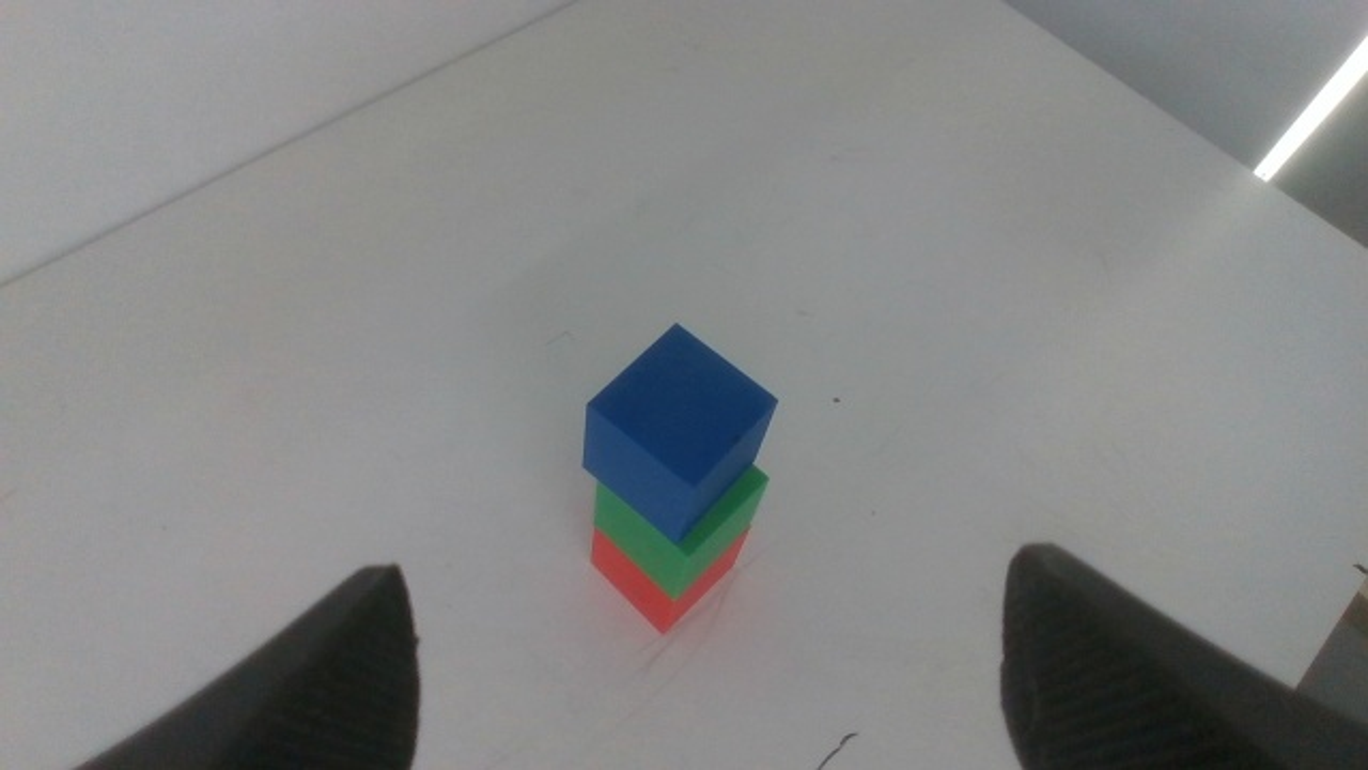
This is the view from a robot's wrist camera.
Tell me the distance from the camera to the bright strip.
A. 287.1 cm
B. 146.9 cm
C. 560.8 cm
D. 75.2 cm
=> D. 75.2 cm
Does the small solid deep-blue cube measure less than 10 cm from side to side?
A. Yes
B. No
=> A. Yes
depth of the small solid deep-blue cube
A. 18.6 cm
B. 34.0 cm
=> B. 34.0 cm
